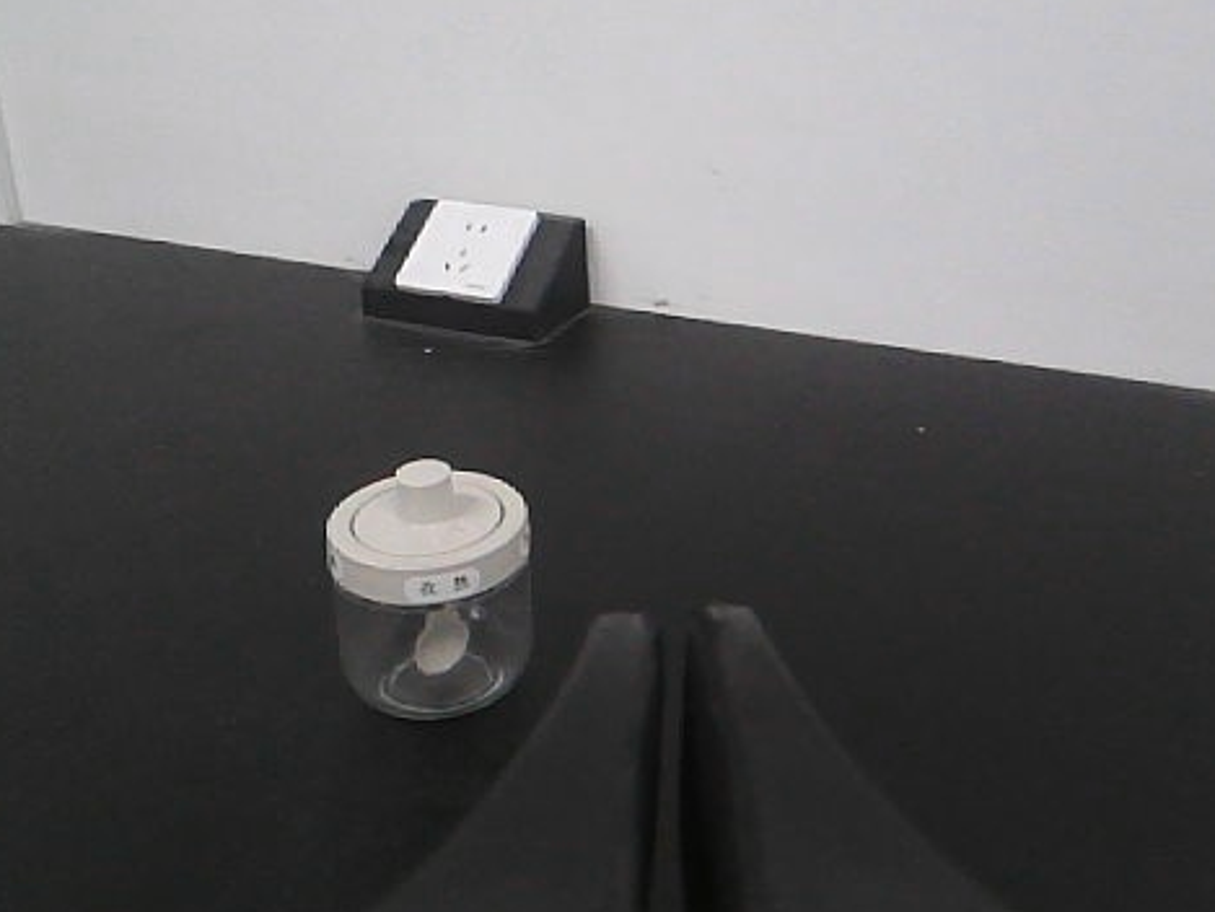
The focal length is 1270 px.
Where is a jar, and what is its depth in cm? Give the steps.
Location: (431, 542)
Edges: (426, 459), (432, 716)
Size in pixels = √((432 - 426)² + (716 - 459)²) = 257 px
Physical size ≈ 10.4 cm
Depth = focal length · physical size / size in pixels = 1270 · 10.4 / 257 = 51.4 cm
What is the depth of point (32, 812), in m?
0.48
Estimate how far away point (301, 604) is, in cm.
60.2
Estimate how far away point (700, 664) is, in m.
0.11
